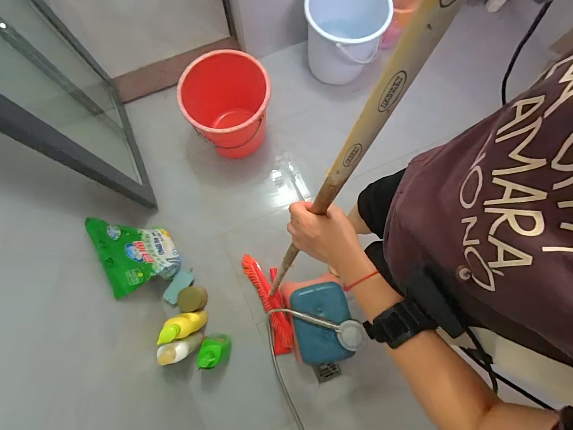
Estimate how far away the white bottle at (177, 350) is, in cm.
97.8
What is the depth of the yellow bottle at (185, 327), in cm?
99.2
